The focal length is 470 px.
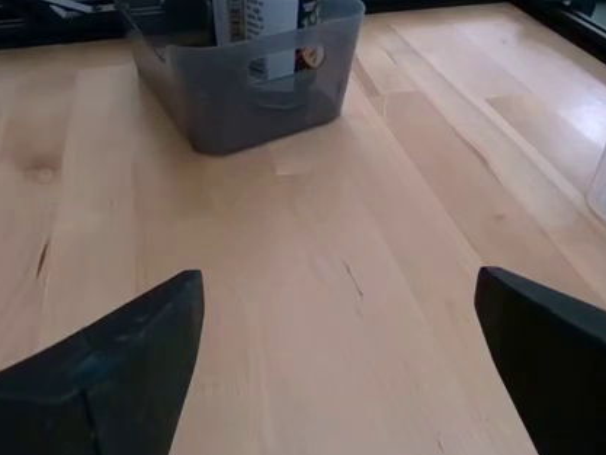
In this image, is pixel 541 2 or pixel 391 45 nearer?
pixel 391 45

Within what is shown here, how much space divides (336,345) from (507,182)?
0.171 m

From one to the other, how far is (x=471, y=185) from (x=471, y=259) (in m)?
0.067

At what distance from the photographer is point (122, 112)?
0.370 m

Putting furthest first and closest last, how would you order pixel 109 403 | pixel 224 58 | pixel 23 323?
pixel 224 58 > pixel 23 323 > pixel 109 403

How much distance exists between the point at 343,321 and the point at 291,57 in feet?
0.577

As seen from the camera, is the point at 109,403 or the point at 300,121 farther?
the point at 300,121

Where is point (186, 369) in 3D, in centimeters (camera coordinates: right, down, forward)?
(-2.3, 2.9, 9.6)

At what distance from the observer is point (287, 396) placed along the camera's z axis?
21.1cm

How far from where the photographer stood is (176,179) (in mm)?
313

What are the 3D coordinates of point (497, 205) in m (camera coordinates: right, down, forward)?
(0.122, -0.014, 0.301)

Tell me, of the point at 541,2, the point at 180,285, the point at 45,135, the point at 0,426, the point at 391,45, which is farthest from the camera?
the point at 541,2

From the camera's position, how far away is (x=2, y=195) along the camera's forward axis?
0.983ft

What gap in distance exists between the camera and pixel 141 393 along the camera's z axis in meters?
0.076

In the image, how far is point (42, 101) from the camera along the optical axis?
0.381 metres

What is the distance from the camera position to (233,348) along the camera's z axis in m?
0.227

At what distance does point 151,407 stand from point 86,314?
0.588ft

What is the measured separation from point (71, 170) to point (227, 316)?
0.164 m

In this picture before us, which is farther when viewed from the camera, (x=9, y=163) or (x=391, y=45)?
(x=391, y=45)

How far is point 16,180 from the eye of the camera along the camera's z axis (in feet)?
1.014

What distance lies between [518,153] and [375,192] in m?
0.116

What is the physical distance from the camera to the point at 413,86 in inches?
15.93

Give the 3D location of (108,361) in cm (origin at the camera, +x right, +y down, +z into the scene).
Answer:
(-2.7, 1.9, 6.7)
